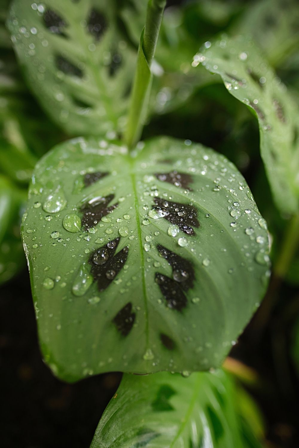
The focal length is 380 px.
Which of the point at <55, 40> and the large green leaf at <142, 256> is at the front, depth-wise?
large green leaf at <142, 256>

Which one's nearer, the point at <149, 202> or the point at <50, 26>?
point at <149, 202>

Tell me how far it is between the point at <55, 40> and the small water bead at <82, 281>. Give it in m. Round it. Just the number.
0.11

Let me know the depth of the small water bead at <82, 281>. Give it in m. Round it. Just the number.
0.12

the camera and the point at <212, 350> less than 0.2 m apart?
yes

How far off is the point at <149, 202> from the point at <212, 350>? Give it in m. Round it. Just the number.
0.05

